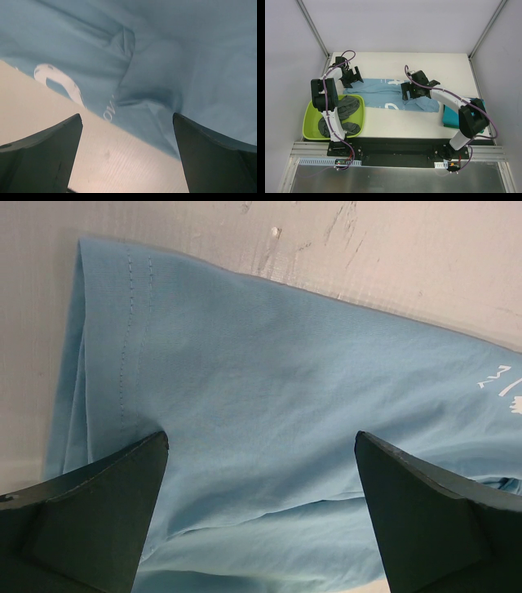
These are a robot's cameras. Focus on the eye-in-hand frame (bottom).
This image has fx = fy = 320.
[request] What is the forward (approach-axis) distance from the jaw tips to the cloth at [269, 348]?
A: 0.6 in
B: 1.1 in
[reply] B
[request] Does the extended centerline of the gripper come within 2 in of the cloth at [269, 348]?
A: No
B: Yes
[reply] B
